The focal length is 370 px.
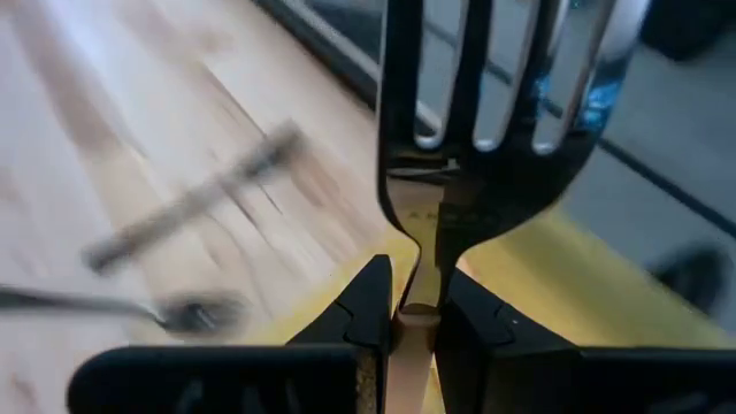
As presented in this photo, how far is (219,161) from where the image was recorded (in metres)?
0.321

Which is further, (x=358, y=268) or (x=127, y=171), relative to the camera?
(x=127, y=171)

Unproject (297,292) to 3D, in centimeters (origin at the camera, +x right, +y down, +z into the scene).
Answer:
(-5.2, 5.8, 25.7)

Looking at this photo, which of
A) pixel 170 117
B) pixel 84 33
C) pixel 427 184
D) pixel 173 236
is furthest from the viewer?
pixel 84 33

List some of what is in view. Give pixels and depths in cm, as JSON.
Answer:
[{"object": "orange-handled fork", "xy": [465, 190], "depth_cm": 7.1}]

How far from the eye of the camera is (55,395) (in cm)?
21.2

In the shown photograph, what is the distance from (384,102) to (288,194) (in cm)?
25.1

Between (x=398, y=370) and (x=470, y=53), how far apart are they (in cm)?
7.1

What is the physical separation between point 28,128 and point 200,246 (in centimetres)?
21.3

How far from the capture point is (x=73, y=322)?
9.25 inches

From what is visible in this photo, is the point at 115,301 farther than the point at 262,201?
No

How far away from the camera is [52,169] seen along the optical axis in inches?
11.94

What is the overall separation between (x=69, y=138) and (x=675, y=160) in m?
1.761

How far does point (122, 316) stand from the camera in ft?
0.784

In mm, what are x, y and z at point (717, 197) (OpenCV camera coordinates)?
(1212, -39, 1300)

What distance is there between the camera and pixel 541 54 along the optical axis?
0.208 ft

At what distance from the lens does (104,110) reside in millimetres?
347

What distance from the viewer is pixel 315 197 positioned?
0.306 m
